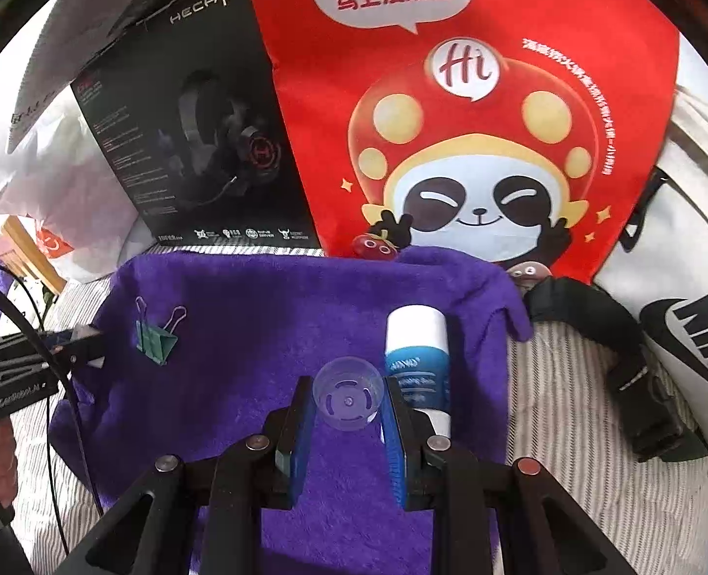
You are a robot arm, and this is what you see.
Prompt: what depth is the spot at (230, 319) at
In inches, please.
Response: 8.6 inches

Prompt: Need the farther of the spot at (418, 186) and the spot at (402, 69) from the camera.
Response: the spot at (418, 186)

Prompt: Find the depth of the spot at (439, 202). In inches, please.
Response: 6.6 inches

